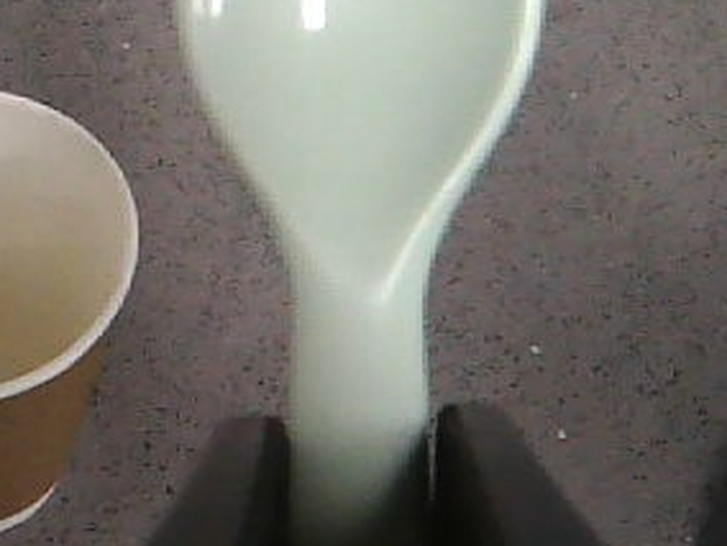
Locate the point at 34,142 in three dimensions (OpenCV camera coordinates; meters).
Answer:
(-0.087, -0.035, 0.335)

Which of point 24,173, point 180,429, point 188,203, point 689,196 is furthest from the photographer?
point 689,196

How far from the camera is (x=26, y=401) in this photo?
0.298 m

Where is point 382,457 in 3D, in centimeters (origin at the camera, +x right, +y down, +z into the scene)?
(0.2, 1.6, 11.3)

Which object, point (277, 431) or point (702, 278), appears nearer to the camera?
point (277, 431)

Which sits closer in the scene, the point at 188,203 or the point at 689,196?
the point at 188,203

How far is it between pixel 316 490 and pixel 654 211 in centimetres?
42.3

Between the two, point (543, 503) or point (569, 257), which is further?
point (569, 257)

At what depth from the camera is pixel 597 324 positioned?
48.1 cm

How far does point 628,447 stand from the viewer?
456mm

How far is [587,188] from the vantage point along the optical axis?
0.514 meters

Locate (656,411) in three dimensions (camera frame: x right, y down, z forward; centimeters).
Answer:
(10.7, 5.0, 46.6)

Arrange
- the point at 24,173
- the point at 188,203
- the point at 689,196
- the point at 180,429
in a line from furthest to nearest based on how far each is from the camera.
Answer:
the point at 689,196 > the point at 188,203 > the point at 180,429 > the point at 24,173

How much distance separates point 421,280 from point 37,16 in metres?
0.421

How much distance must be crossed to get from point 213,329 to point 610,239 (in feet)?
0.536

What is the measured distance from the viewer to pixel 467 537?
0.098 m

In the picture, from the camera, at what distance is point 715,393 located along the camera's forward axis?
1.558ft

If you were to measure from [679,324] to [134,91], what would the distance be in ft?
0.756

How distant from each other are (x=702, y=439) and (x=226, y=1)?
372 mm

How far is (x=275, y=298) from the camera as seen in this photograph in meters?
0.460

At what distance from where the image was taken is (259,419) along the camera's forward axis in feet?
0.377

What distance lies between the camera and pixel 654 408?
0.467 meters

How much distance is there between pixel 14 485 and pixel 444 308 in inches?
6.98
